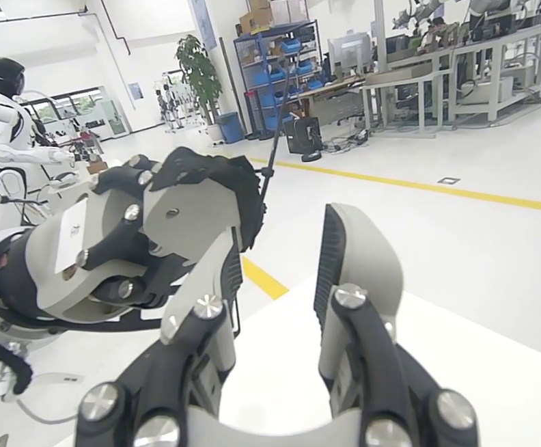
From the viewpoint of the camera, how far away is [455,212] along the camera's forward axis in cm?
191.3

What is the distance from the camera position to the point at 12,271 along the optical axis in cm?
17.4

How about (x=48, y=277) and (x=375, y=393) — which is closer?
(x=375, y=393)

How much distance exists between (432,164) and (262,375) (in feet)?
9.169

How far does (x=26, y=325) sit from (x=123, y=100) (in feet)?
22.959

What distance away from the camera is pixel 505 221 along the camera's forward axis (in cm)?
170.1

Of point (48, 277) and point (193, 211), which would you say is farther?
point (48, 277)

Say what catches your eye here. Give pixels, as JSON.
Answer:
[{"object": "tie", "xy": [272, 154]}]

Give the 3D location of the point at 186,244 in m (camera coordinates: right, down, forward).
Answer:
(-0.039, 0.010, 0.143)

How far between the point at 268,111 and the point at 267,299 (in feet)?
13.379

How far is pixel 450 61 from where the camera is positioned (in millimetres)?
3304

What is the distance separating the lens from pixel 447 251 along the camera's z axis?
161.1 centimetres

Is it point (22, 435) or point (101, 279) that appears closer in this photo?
point (101, 279)

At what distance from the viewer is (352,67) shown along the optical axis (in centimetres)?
404.2

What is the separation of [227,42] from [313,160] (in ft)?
8.096

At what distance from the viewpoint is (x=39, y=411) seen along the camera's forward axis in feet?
4.339

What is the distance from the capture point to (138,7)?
5.916 meters

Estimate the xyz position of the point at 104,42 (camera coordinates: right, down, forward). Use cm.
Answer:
(-311.6, -341.3, 583.8)
